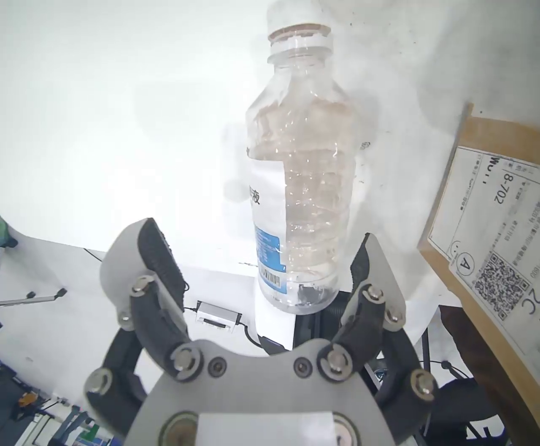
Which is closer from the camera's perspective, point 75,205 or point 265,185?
point 265,185

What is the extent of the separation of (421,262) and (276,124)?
19.2 cm

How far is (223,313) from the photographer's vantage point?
1.249 metres

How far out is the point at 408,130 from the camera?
0.135 m

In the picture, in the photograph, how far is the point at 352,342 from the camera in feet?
0.218

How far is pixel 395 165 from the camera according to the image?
0.485ft

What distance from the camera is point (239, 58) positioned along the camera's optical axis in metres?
0.127

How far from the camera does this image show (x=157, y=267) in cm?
9.4

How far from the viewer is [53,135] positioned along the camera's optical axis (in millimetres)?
171

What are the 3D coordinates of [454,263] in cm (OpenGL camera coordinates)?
(13.3, -2.7, -13.2)

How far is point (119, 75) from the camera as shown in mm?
141

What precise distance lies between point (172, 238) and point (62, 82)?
0.527ft

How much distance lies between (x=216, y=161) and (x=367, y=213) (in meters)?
0.135

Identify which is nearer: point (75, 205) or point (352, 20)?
point (352, 20)

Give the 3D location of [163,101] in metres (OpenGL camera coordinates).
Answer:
(-0.074, 0.093, -0.147)

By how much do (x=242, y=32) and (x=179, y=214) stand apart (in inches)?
5.98

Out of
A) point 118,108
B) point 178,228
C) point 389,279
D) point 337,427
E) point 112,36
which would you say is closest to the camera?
point 337,427
